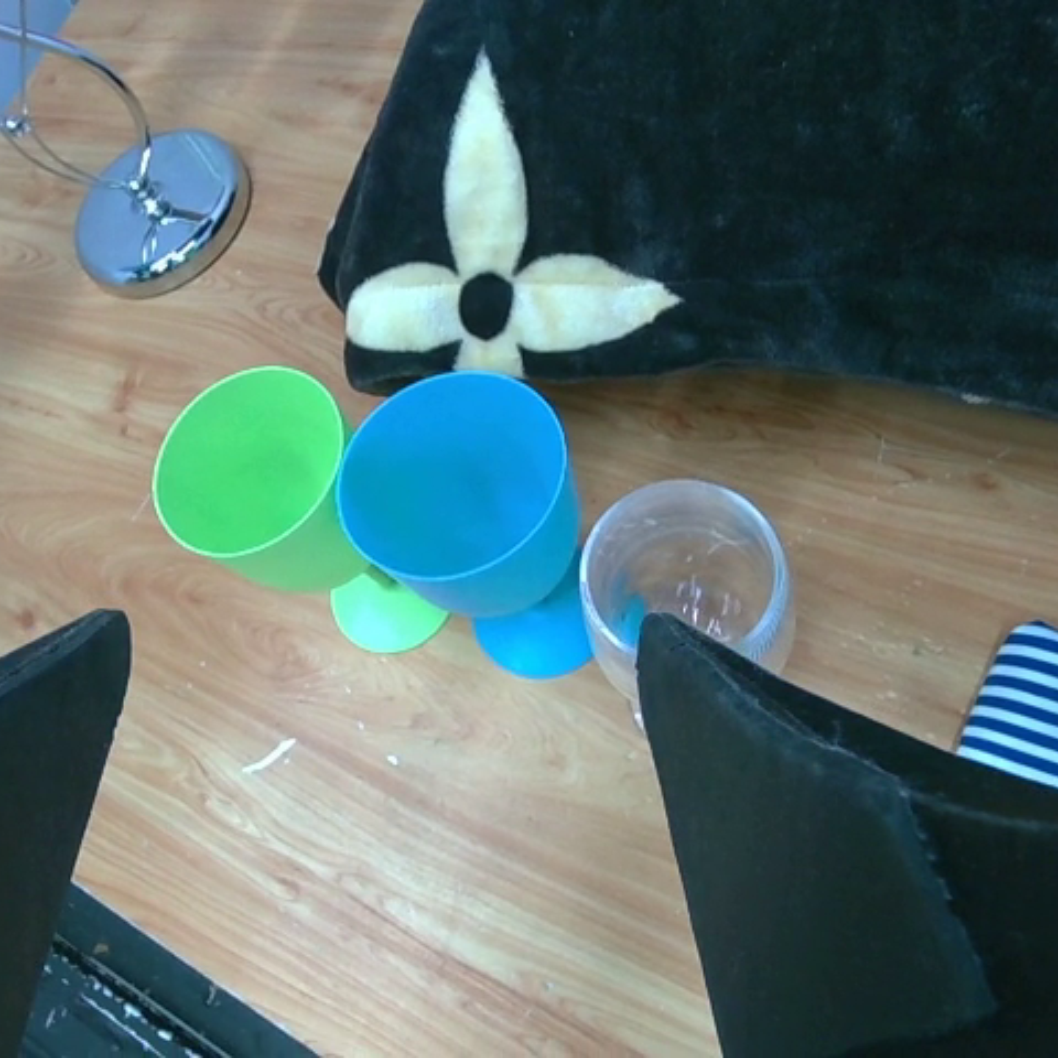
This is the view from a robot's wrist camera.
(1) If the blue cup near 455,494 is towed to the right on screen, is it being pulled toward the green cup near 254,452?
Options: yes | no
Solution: no
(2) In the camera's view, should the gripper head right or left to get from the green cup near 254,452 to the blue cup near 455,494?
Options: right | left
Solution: right
